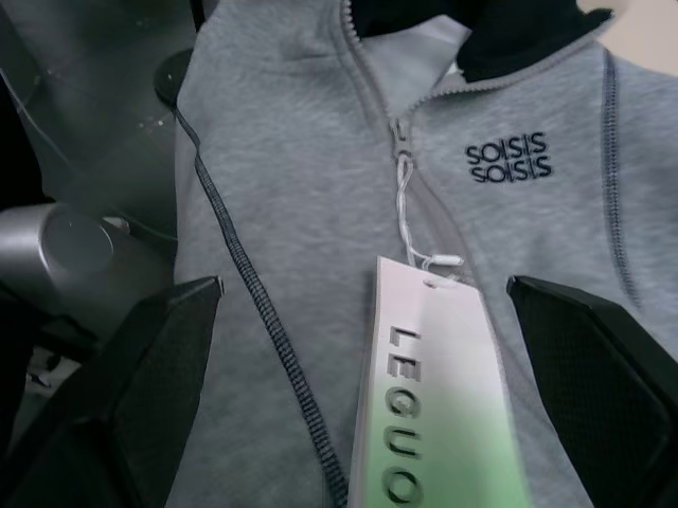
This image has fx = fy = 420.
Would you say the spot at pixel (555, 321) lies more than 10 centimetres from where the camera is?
no
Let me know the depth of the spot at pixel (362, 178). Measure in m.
0.195 metres
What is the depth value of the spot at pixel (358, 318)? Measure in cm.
16.1 centimetres
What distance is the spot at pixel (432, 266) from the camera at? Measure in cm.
17.6 centimetres
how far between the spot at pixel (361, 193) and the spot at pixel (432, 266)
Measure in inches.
1.8 inches
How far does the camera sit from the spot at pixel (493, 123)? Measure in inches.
7.9 inches
